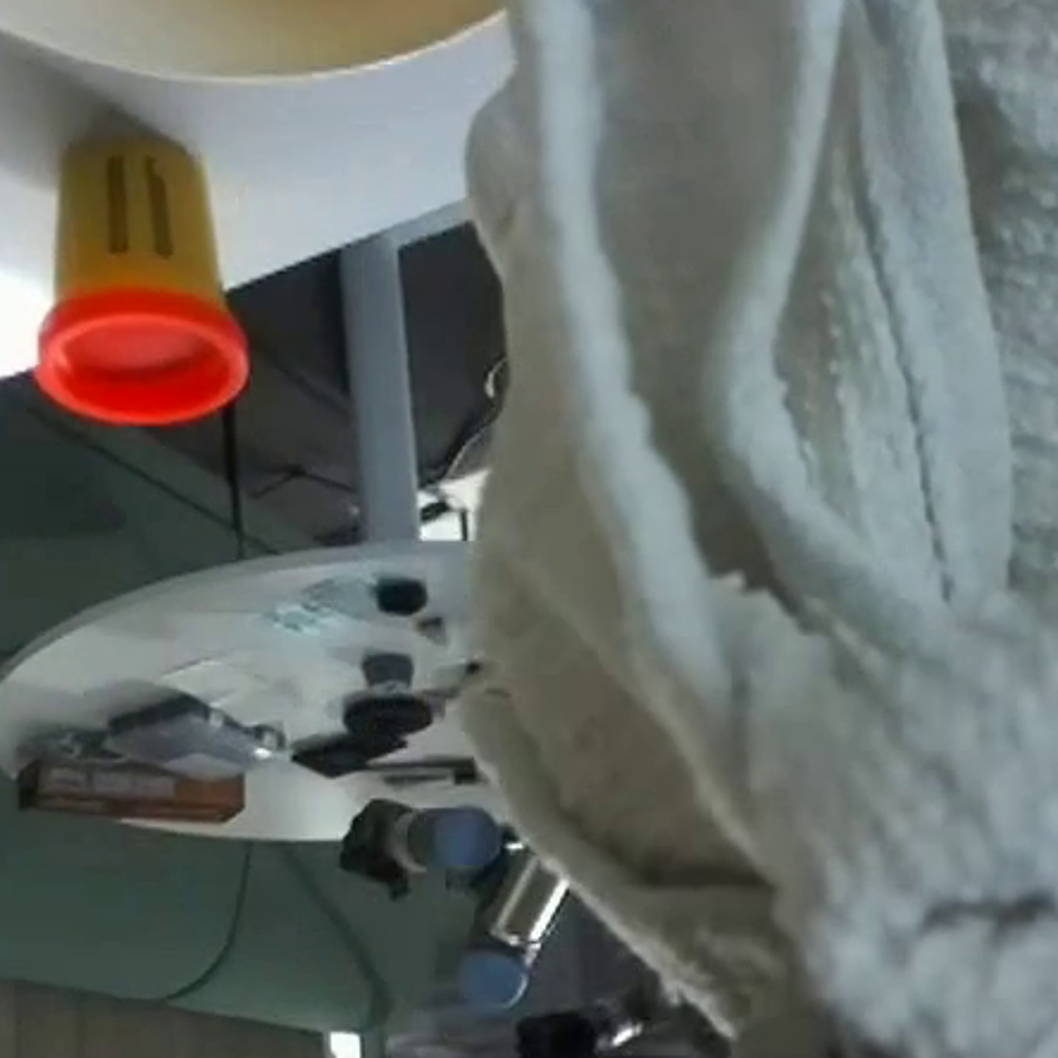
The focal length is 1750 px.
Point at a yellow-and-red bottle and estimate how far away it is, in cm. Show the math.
Location: (146, 277)
Endpoints: (135, 425), (170, 141)
Size in the image = √((170 − 135)² + (425 − 141)²) = 286 px
Actual size ≈ 7.0 cm
Depth = focal length × actual size / size in the image = 1750 × 7.0 / 286 = 42.8 cm
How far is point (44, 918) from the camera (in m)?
2.787
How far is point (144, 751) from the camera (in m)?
2.131
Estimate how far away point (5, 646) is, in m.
2.423
